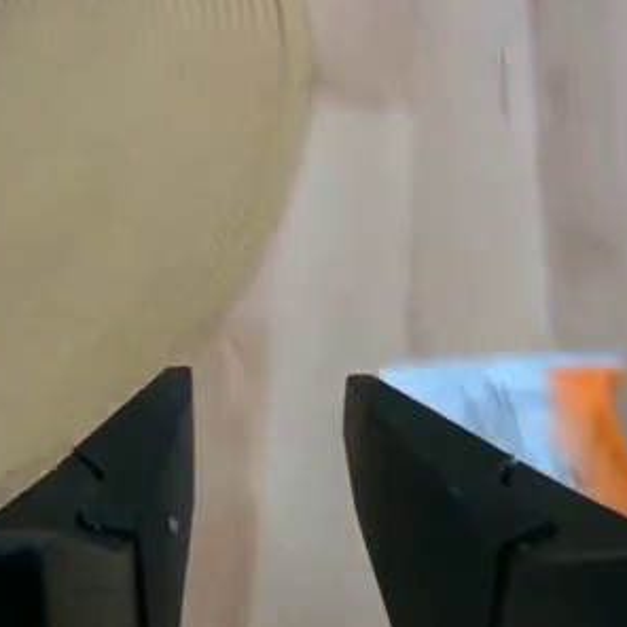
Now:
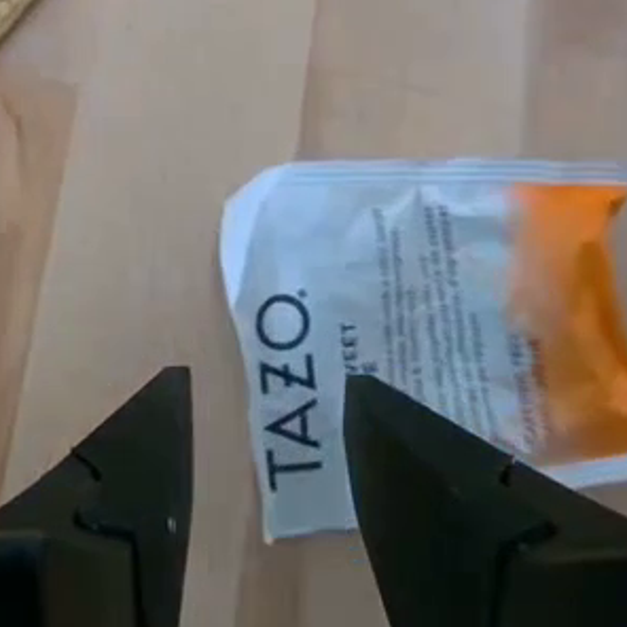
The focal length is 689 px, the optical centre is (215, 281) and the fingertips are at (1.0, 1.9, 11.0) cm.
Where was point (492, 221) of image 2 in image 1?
[535, 394]
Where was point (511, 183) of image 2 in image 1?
[545, 367]
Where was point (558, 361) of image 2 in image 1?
[591, 484]
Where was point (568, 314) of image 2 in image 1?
[593, 454]
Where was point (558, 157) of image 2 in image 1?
[575, 350]
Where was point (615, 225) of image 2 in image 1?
[620, 393]
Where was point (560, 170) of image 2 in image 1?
[575, 356]
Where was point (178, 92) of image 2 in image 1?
[329, 325]
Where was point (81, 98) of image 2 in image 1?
[272, 332]
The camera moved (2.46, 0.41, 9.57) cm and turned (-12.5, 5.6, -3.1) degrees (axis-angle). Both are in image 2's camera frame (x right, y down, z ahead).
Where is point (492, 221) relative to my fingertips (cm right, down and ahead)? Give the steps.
Same point in image 1: (535, 394)
Lens distortion: small
Without the rotation = (535, 394) rotated by (12.5, -5.6, 3.1) degrees = (450, 256)
Shift in x = 450 - 492 = -42 px
Pixels from centre = 450 - 215 = 235 px
Depth = (focal length * move right - pixels from centre * move ahead) / shift = (689 * 2.46 - 235 * 9.57) / (-42) = (1694.94 - 2248.95) / (-42) = -554.01 / (-42) = 13.2 cm
Right of the camera = (x - centre x) * depth / focal length = (492 - 215) * 13.2 / 689 = 5.3 cm
Down from the camera = (y - centre y) * depth / focal length = (221 - 281) * 13.2 / 689 = -1.1 cm
From the fingertips = (right, down, depth) - fingertips = (5.3, -1.1, 13.2) - (1.0, 1.9, 11.0) = (4.3, -3.0, 2.2) cm
Between the fingers? no
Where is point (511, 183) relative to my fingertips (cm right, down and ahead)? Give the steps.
Same point in image 1: (545, 367)
Lens distortion: small
Without the rotation = (545, 367) rotated by (12.5, -5.6, 3.1) degrees = (463, 231)
Shift in x = 463 - 511 = -48 px
Pixels from centre = 463 - 215 = 248 px
Depth = (focal length * move right - pixels from centre * move ahead) / shift = (689 * 2.46 - 248 * 9.57) / (-48) = (1694.94 - 2373.36) / (-48) = -678.42 / (-48) = 14.1 cm
Right of the camera = (x - centre x) * depth / focal length = (511 - 215) * 14.1 / 689 = 6.1 cm
Down from the camera = (y - centre y) * depth / focal length = (183 - 281) * 14.1 / 689 = -2.0 cm
From the fingertips = (right, down, depth) - fingertips = (6.1, -2.0, 14.1) - (1.0, 1.9, 11.0) = (5.1, -3.9, 3.1) cm
Between the fingers? no
